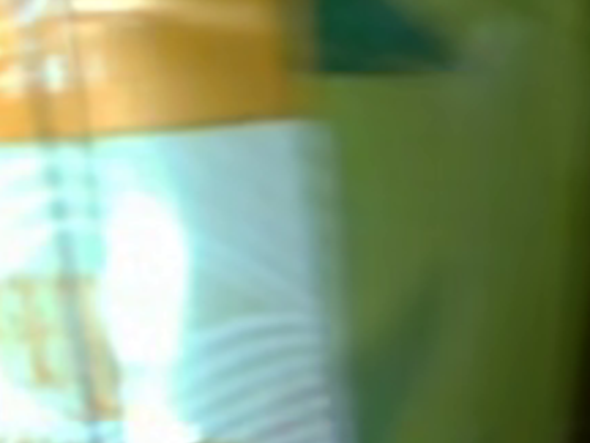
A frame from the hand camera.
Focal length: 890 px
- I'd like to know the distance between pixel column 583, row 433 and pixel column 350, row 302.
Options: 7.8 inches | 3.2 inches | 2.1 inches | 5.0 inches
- 2.1 inches
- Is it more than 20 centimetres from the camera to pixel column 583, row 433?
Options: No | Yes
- No
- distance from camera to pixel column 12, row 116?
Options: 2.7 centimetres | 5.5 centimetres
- 5.5 centimetres
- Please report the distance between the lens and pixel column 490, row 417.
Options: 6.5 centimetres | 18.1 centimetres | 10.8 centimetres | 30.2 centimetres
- 6.5 centimetres
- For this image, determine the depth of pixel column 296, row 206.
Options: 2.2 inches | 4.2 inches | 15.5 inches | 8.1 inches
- 2.2 inches
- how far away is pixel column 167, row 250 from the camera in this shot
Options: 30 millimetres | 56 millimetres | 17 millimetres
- 56 millimetres
